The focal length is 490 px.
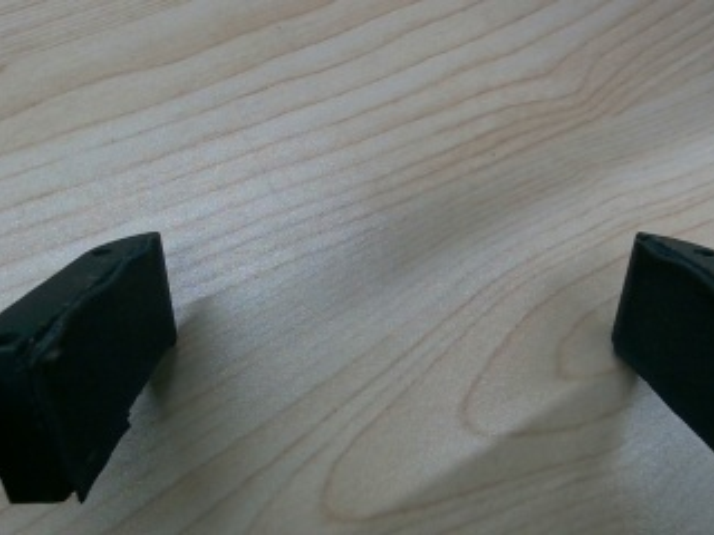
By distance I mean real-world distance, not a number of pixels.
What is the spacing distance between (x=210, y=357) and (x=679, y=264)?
0.102 m

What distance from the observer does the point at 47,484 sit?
2.63 inches

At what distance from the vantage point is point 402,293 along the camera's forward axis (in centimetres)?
12.8

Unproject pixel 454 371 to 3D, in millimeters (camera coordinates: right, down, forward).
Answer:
(25, 26, 122)

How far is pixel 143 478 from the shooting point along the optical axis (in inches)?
4.43

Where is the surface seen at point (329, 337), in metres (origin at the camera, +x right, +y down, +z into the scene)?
(-0.007, 0.018, 0.124)

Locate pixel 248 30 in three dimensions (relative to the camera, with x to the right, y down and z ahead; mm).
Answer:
(-34, -76, 154)

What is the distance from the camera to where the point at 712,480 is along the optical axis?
0.116 meters

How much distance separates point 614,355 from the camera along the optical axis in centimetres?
12.4

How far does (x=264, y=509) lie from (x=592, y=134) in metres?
0.138

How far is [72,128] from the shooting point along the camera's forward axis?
140 mm

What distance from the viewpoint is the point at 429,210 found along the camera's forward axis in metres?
0.135

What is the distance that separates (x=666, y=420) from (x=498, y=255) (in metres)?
0.058

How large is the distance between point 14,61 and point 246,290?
0.104 metres

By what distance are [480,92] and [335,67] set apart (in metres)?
0.046

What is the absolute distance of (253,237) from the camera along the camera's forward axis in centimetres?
13.1

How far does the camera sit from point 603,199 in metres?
0.138

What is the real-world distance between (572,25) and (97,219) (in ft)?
0.525
